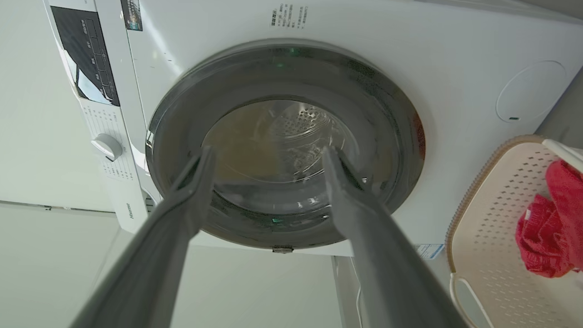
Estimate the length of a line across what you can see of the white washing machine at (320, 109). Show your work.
Real span ~ 81.8 cm
Endpoints: (72, 90), (537, 126)
Apparent span = sqrt((537 - 72)**2 + (126 - 90)**2) = 466 px
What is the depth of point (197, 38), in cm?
39.3
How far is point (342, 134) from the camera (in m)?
0.514
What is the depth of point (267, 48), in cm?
35.6
